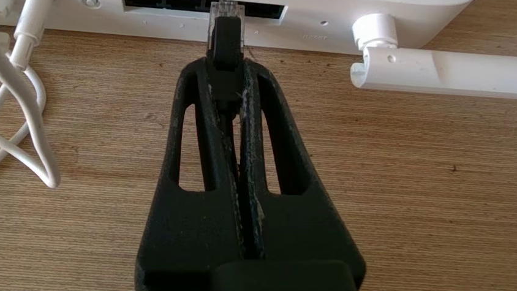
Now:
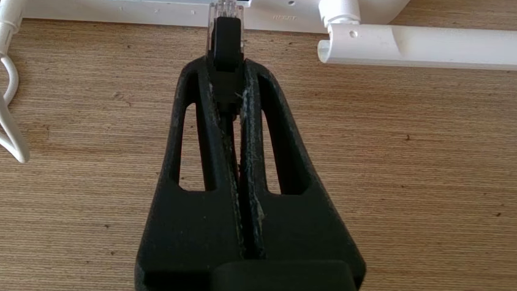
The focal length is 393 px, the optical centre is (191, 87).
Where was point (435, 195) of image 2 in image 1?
[486, 231]
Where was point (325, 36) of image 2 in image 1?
[360, 59]
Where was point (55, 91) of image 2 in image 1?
[83, 111]
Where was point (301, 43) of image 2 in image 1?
[339, 65]
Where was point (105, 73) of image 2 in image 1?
[135, 93]
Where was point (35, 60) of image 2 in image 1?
[62, 77]
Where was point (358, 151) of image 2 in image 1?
[403, 182]
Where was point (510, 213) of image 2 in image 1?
out of view
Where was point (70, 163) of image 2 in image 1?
[99, 188]
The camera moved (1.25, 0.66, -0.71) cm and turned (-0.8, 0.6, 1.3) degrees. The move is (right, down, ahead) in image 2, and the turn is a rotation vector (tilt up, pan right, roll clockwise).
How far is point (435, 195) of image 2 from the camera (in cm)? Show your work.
Same point in image 1: (486, 231)
Lens distortion: too large to triangulate
Depth by eye: about 14.2 cm
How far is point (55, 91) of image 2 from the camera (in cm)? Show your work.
Same point in image 1: (83, 111)
Lens distortion: small
With the camera's turn undone = (83, 111) rotated by (0.8, -0.6, -1.3) degrees = (79, 108)
Shift in x = 79 - 55 = 24 px
Pixels from centre = 79 - 191 = -112 px
Depth = (focal length * move right - pixels from centre * move ahead) / shift = (393 * 1.25 - (-112) * (-0.71)) / 24 = (491.25 - 79.52) / 24 = 411.73 / 24 = 17.2 cm
